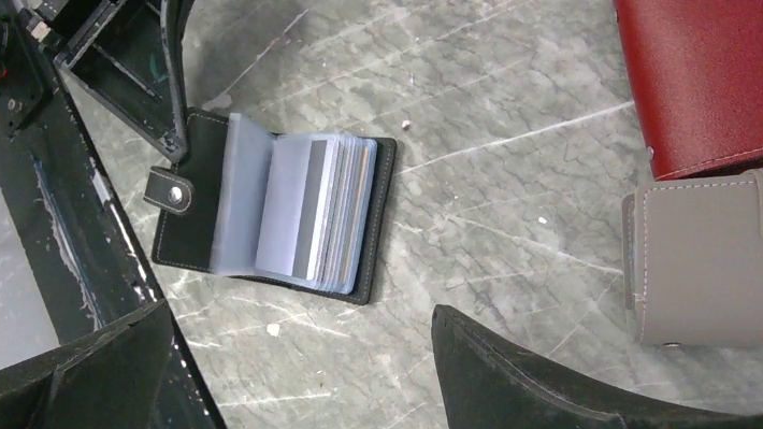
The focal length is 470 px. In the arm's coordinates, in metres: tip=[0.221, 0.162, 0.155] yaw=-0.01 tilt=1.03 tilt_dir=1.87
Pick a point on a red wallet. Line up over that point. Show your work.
Red wallet: at (702, 75)
Where the gripper would land: (418, 305)
Error right in the image ≈ 0.135 m
Error up in the image ≈ 0.102 m
Image right, in the arm's axes = (cos(yaw), sin(yaw)) = (cos(-0.01), sin(-0.01)) = (1.000, -0.010)
Image up, in the arm's axes = (-sin(yaw), cos(yaw)) = (0.010, 1.000)
Move = error right × image right + error up × image up = 0.135 × (1.000, -0.010) + 0.102 × (0.010, 1.000) = (0.136, 0.101) m
New position = tip + move = (0.221, 0.162) + (0.136, 0.101) = (0.357, 0.263) m
Length of the move = √(0.136² + 0.101²) = 0.169 m
Lined up before the move (within 0.02 m)? 0.169 ≥ 0.02, so no
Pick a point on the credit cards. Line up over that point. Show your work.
Credit cards: at (326, 204)
Where the gripper would land: (418, 305)
Error right in the image ≈ -0.051 m
Error up in the image ≈ 0.060 m
Image right, in the arm's axes = (cos(yaw), sin(yaw)) = (cos(-0.01), sin(-0.01)) = (1.000, -0.010)
Image up, in the arm's axes = (-sin(yaw), cos(yaw)) = (0.010, 1.000)
Move = error right × image right + error up × image up = -0.051 × (1.000, -0.010) + 0.060 × (0.010, 1.000) = (-0.050, 0.061) m
New position = tip + move = (0.221, 0.162) + (-0.050, 0.061) = (0.171, 0.223) m
Length of the move = √((-0.050)² + 0.061²) = 0.079 m
Lined up before the move (within 0.02 m)? 0.079 ≥ 0.02, so no
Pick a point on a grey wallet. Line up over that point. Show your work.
Grey wallet: at (696, 258)
Where the gripper would land: (418, 305)
Error right in the image ≈ 0.128 m
Error up in the image ≈ 0.021 m
Image right, in the arm's axes = (cos(yaw), sin(yaw)) = (cos(-0.01), sin(-0.01)) = (1.000, -0.010)
Image up, in the arm's axes = (-sin(yaw), cos(yaw)) = (0.010, 1.000)
Move = error right × image right + error up × image up = 0.128 × (1.000, -0.010) + 0.021 × (0.010, 1.000) = (0.128, 0.020) m
New position = tip + move = (0.221, 0.162) + (0.128, 0.020) = (0.349, 0.182) m
Length of the move = √(0.128² + 0.020²) = 0.130 m
Lined up before the move (within 0.02 m)? 0.130 ≥ 0.02, so no
